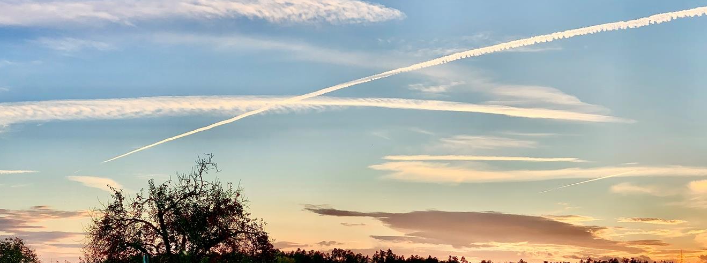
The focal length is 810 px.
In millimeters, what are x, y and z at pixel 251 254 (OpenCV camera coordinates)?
(-4905, 5941, 38574)

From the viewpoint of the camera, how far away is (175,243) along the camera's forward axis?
123ft

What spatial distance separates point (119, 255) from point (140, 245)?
1.04 metres

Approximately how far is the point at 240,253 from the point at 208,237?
1.78 m

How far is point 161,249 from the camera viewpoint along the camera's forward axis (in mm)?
37530

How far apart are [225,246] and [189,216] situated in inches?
88.1

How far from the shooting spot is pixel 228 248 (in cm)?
3808

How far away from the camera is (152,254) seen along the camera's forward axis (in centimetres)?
3749

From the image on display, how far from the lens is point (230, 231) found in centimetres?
3804

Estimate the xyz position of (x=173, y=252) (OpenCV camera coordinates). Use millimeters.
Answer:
(-8385, 5639, 37405)

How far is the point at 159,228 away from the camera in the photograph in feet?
123

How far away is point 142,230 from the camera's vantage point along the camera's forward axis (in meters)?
37.6

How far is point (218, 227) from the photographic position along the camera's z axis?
37.7m

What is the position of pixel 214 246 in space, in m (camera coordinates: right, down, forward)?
(-6.58, 5.45, 37.83)

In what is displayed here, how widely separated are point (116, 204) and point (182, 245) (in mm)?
3630

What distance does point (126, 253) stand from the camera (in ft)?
122
